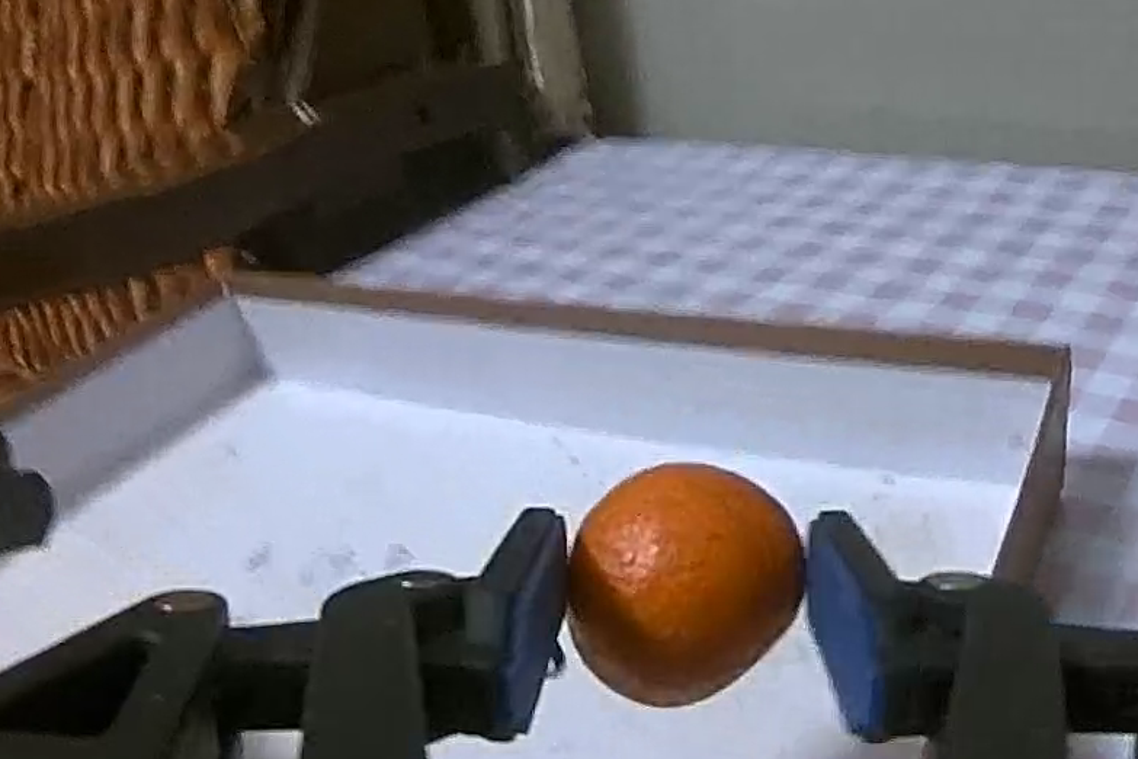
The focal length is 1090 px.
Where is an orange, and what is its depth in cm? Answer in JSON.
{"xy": [682, 579], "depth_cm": 12.8}
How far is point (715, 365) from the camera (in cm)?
31.5
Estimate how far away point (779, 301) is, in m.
0.441
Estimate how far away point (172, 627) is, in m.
0.084
